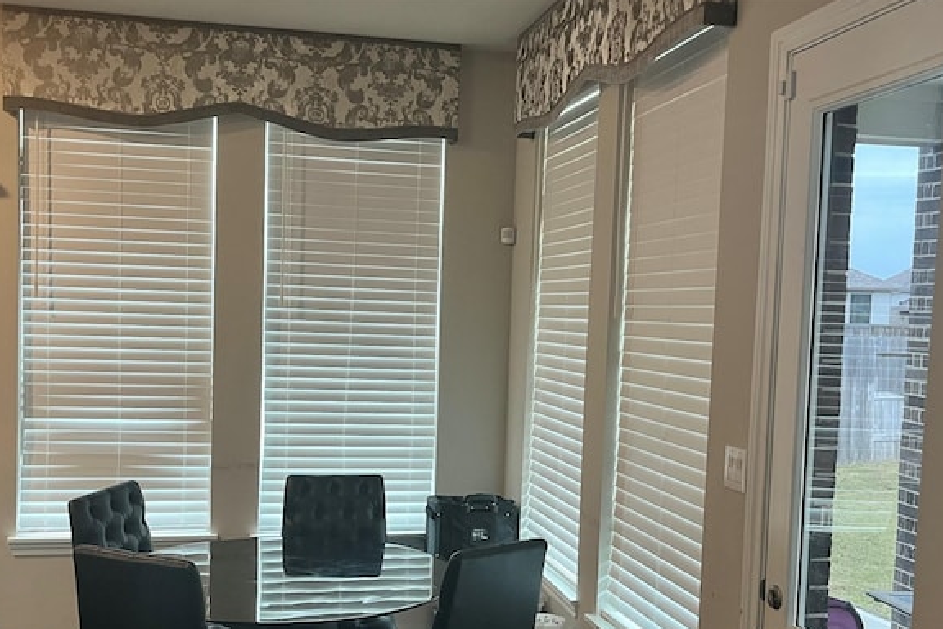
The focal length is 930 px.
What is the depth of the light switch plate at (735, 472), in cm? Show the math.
Endpoints: (736, 446), (734, 491)
True size ≈ 11.7 cm
Size in the image = √((736 − 734)² + (491 − 446)²) = 45 px
Depth = focal length × true size ÷ size in the image = 930 × 11.7 ÷ 45 = 241.8 cm
